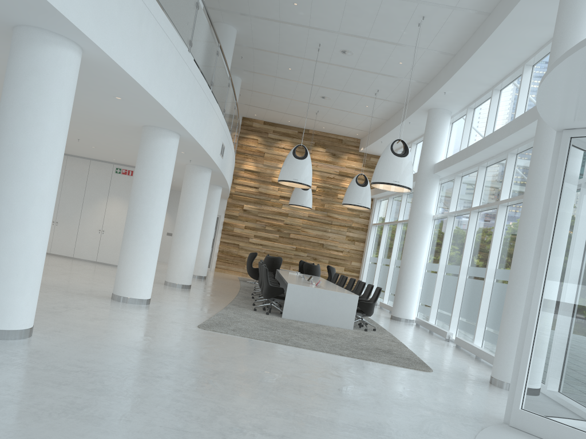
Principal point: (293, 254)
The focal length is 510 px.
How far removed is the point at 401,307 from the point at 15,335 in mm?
11012

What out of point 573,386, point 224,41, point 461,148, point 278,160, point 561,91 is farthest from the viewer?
point 278,160

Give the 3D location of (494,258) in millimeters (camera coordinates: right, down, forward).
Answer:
(4178, 84, 10512)

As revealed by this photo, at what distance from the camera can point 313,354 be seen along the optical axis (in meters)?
7.25

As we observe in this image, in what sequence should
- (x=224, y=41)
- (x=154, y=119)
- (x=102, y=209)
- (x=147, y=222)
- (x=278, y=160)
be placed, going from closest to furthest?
(x=154, y=119) < (x=147, y=222) < (x=224, y=41) < (x=102, y=209) < (x=278, y=160)

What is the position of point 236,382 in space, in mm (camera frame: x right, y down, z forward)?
(-568, 1273, 5062)

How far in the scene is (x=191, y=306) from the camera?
981 centimetres

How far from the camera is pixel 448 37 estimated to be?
11264 mm

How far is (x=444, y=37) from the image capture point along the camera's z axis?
11.3 meters

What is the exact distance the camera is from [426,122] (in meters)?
14.7

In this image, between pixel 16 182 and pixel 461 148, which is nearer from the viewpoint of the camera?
pixel 16 182

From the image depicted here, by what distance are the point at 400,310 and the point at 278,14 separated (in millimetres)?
8345

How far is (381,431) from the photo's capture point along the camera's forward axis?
4333 mm

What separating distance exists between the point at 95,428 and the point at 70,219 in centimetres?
1335

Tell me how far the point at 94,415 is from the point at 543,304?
4.32 m

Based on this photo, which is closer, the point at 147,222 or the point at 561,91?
the point at 561,91

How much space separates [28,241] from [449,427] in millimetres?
4521

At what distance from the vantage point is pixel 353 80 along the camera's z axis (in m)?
14.9

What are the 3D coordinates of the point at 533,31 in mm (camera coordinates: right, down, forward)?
(4391, -4092, 9283)

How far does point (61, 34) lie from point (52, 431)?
3.88 m

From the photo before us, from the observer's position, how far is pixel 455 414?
5362 millimetres

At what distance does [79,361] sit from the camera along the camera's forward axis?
4794 millimetres

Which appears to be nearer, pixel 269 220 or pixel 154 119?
pixel 154 119
